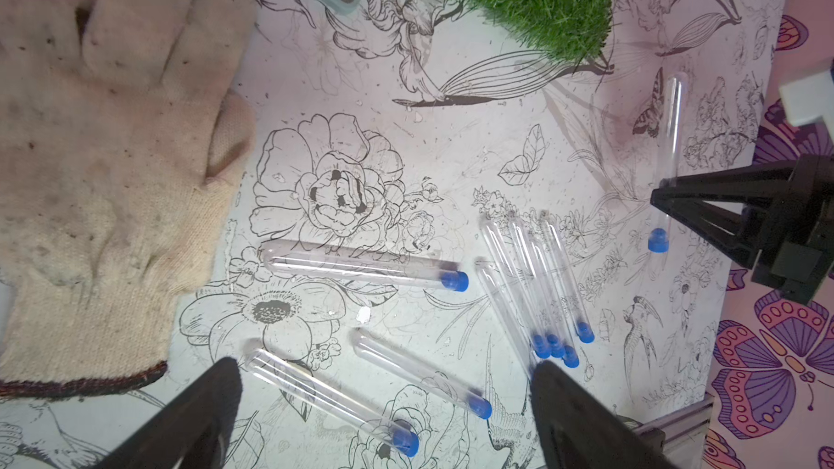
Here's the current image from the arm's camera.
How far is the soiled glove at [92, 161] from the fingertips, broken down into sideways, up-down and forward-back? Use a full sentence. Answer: Using the gripper's own axes, the move from the fingertips to the soiled glove at [92, 161] is 13.9cm left, 3.9cm up and 7.5cm forward.
